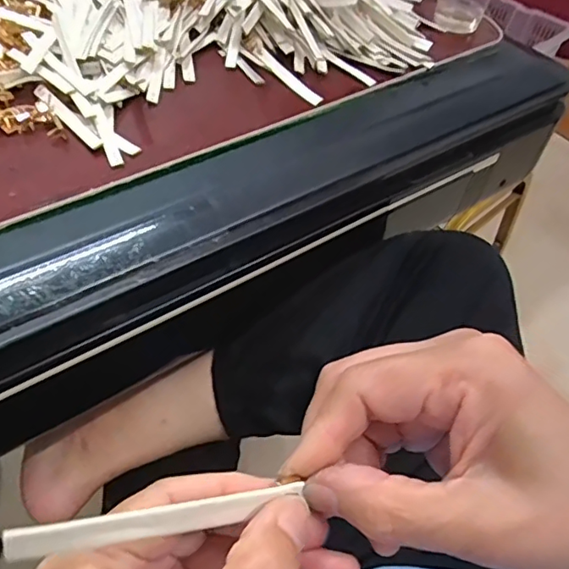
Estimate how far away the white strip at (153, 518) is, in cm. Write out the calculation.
Edge pixels: (1, 543), (302, 493)
Physical span ≈ 9.7 cm
Span in the image = √((302 - 1)² + (543 - 493)²) = 305 px
Focal length ≈ 550 px
Depth = focal length · physical span / span in the image = 550 · 9.7 / 305 = 17.5 cm
